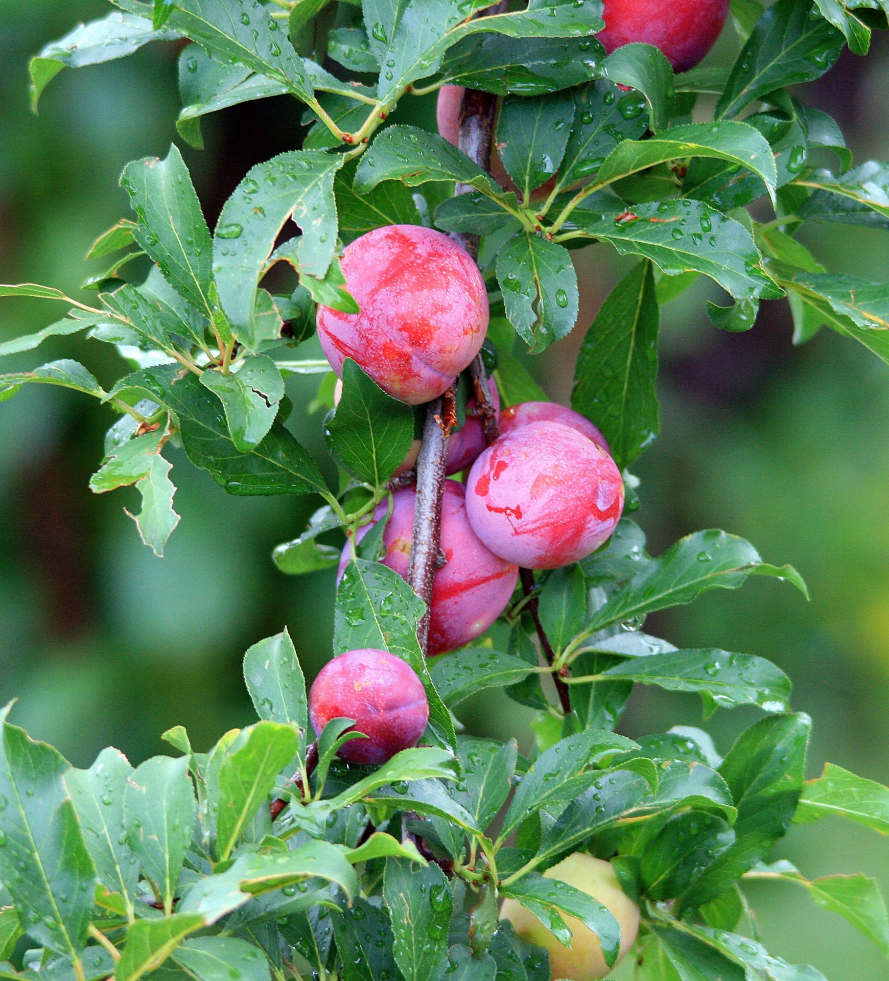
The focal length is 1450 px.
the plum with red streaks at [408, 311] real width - 4.4 centimeters
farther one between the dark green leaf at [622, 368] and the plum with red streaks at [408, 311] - the dark green leaf
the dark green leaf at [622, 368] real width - 2.3 centimeters
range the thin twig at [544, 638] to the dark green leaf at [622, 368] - 8.3 centimeters
